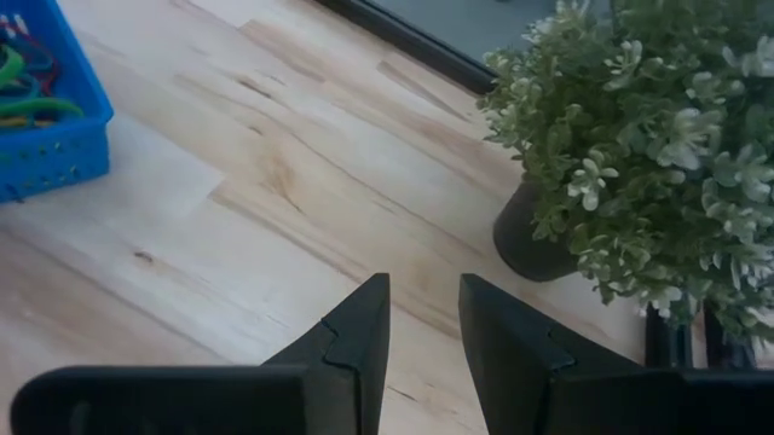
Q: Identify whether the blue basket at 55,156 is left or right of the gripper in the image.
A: Left
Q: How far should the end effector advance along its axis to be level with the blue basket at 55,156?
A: 10.7 cm
